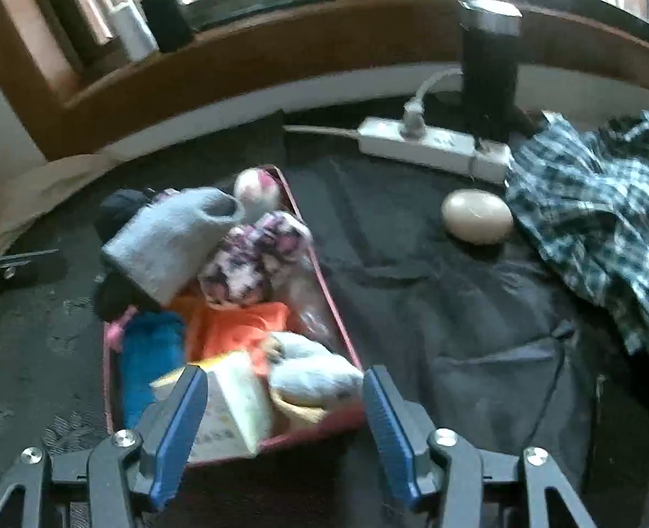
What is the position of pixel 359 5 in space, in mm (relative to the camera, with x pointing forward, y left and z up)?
(380, -64, 375)

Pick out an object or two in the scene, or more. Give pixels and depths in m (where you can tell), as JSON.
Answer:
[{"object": "grey sock", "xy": [170, 240], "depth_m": 0.189}, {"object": "white power strip", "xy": [432, 145], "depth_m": 0.354}, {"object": "red tray", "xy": [337, 320], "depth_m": 0.204}, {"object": "plaid shirt", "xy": [635, 252]}, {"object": "grey plush toy", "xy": [312, 377], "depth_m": 0.161}, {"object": "white box", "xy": [231, 415], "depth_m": 0.150}]

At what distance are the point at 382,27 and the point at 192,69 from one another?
0.964 ft

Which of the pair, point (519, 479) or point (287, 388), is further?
point (287, 388)

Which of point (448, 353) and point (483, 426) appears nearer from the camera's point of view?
point (483, 426)

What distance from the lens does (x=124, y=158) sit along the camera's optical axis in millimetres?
522

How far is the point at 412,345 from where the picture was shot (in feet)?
0.809

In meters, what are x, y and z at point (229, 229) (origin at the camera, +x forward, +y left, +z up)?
(0.215, 0.062, 0.023)

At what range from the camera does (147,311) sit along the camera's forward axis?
193mm

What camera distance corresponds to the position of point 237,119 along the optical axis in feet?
1.667

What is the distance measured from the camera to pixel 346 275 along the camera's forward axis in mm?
296

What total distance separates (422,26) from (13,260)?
56.3 centimetres

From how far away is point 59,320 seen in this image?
320 mm

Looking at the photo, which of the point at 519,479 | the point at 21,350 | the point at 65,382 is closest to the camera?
the point at 519,479

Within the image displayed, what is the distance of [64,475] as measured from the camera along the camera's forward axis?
5.2 centimetres

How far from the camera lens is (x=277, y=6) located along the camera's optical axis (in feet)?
1.338

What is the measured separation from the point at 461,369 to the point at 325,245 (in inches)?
6.61

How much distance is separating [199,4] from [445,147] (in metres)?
0.459
